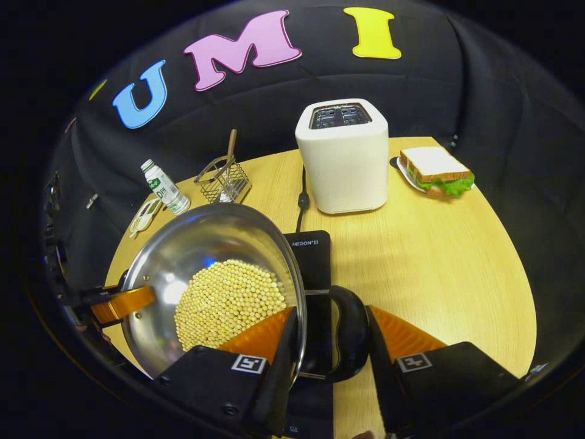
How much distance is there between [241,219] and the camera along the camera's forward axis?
21.0 cm

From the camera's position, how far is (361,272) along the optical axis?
0.241 m

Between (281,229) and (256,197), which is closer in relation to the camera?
(281,229)

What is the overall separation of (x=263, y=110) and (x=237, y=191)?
370mm

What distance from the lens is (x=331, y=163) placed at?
0.779 ft

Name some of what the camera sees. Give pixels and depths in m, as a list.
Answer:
- white toaster (343, 155): 0.224 m
- round wooden table (458, 256): 0.195 m
- sandwich (436, 171): 0.251 m

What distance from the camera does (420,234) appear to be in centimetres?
24.4

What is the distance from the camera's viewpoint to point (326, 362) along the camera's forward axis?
0.142 m

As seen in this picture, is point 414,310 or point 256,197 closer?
point 414,310

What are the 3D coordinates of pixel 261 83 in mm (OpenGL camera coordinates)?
(-129, 493, -491)

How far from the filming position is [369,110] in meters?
0.242

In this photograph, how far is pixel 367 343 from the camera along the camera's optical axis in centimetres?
9.3

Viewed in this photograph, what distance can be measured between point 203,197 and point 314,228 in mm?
386

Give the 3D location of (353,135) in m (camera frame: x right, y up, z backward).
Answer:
(0.066, 0.111, -0.199)

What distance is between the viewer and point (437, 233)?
233mm

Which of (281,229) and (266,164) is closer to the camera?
(281,229)

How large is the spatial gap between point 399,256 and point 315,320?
5.86 inches

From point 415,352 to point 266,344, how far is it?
0.079 meters
